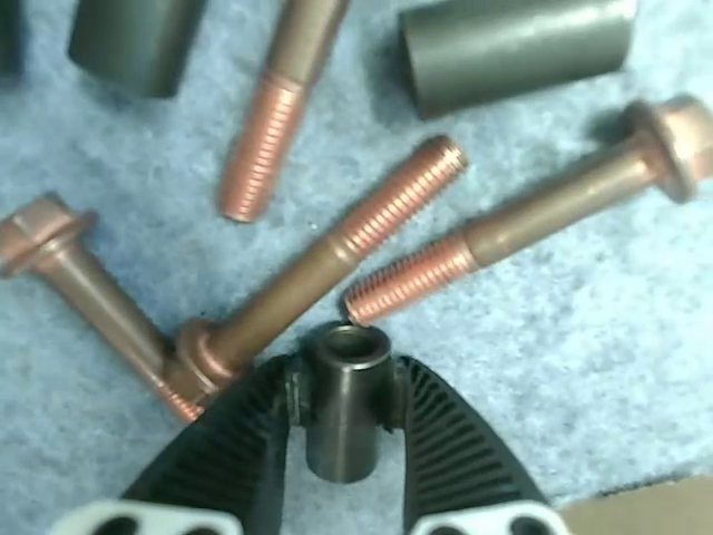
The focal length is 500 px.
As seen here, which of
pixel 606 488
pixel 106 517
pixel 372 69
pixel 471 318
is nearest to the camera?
pixel 106 517

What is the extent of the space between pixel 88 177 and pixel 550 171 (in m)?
0.092

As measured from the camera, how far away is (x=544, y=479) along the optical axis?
13.4 centimetres

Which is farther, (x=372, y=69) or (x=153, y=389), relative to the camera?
(x=153, y=389)

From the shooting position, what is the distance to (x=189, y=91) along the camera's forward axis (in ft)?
0.308

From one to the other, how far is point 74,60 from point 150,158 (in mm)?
23

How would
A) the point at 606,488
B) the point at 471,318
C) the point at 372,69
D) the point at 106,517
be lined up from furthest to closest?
1. the point at 606,488
2. the point at 471,318
3. the point at 372,69
4. the point at 106,517

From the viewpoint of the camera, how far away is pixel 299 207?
0.103 metres

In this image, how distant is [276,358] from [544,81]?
0.076m

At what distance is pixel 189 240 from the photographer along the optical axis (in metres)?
0.106

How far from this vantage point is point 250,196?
0.096 m

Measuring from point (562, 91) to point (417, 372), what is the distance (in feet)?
0.209

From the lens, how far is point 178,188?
0.333 ft

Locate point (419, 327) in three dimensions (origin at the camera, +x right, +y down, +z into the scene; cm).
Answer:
(1.1, 1.3, 11.4)

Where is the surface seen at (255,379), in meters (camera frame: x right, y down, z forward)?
(-0.024, 0.023, 0.105)

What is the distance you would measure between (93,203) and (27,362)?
0.047m

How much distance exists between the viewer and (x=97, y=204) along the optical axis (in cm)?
10.3

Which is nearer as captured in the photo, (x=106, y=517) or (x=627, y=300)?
(x=106, y=517)

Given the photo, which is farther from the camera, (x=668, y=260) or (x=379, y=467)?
(x=379, y=467)

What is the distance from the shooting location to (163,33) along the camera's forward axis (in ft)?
0.255

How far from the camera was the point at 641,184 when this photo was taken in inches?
3.52

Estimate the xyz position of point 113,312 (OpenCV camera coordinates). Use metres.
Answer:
(-0.053, 0.009, 0.104)

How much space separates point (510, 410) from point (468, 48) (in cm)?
8.6
